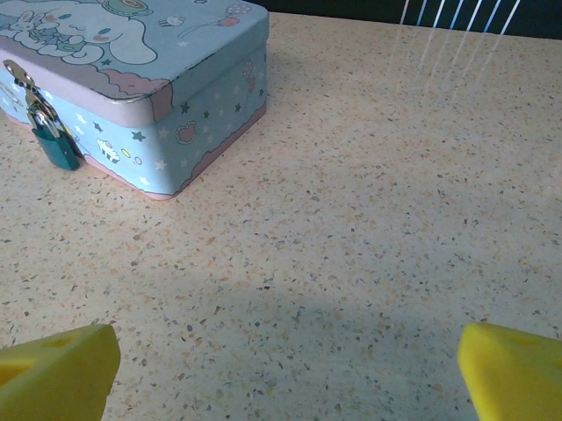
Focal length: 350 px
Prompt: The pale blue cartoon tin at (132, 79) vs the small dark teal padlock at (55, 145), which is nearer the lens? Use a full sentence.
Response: When the pale blue cartoon tin at (132, 79) and the small dark teal padlock at (55, 145) are compared by distance to the camera, the closer is the pale blue cartoon tin.

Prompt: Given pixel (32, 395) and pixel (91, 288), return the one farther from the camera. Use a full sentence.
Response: Of the two, pixel (32, 395) and pixel (91, 288), the farther is pixel (91, 288).

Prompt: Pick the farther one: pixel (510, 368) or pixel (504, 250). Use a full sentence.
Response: Comparing pixel (504, 250) and pixel (510, 368), the more distant object is pixel (504, 250).

